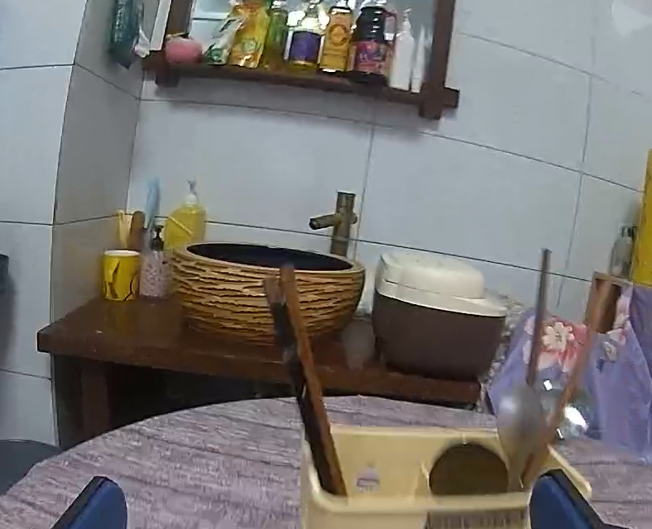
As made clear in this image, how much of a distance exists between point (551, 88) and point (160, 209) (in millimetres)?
1085

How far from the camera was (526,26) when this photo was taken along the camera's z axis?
1.22 m

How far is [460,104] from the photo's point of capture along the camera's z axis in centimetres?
124.2

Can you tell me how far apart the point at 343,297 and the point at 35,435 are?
69.0 centimetres

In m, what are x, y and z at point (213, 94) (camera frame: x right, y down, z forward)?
(-0.277, -0.432, 1.206)

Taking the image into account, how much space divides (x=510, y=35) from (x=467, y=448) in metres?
1.31

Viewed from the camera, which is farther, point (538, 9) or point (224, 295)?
point (538, 9)

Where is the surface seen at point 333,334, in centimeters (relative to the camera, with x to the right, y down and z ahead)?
(1.4, 13.4, 97.4)

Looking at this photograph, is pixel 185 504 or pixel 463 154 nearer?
pixel 185 504

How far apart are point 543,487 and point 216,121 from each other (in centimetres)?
123.3

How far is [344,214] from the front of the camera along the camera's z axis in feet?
3.85

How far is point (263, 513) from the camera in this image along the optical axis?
399 mm

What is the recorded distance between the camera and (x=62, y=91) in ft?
2.62

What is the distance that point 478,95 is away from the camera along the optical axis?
1240 mm

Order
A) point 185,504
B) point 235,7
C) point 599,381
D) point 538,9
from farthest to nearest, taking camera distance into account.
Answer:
1. point 538,9
2. point 235,7
3. point 599,381
4. point 185,504

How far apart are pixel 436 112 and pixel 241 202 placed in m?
0.53

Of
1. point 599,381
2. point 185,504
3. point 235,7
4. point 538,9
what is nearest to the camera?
point 185,504

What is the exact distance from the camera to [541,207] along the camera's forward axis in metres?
1.29

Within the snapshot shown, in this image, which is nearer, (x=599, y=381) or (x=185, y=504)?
(x=185, y=504)

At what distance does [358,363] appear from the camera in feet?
2.78

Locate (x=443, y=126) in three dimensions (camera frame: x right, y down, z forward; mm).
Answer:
(296, -360, 1247)

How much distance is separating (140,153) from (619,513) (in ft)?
4.06

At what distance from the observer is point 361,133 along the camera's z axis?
124.0 centimetres
